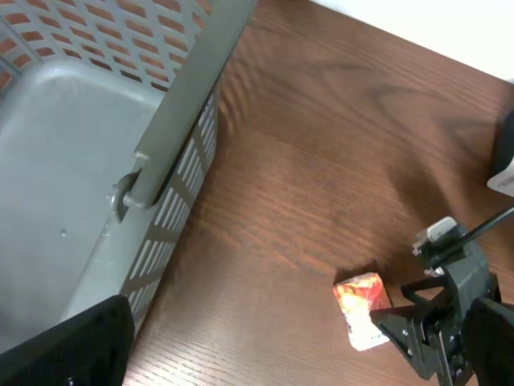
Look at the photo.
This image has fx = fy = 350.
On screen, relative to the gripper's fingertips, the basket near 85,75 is higher.
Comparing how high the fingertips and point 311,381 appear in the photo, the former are higher.
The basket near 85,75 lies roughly 436 millimeters from the fingertips.
